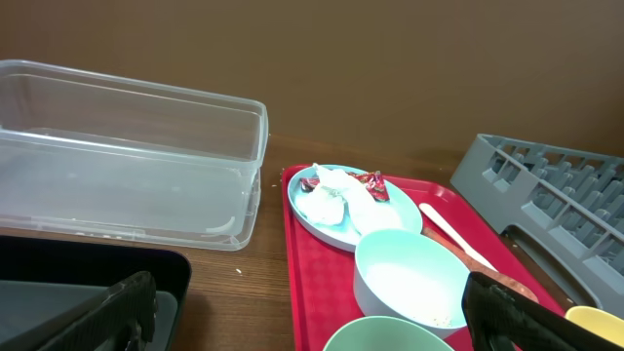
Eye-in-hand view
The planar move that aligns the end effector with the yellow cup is 212 millimeters right and 131 millimeters down.
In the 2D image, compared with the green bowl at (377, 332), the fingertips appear higher.
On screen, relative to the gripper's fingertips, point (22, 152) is higher.
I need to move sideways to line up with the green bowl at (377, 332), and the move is 51 millimeters right.
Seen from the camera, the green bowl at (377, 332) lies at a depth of 242 millimeters.
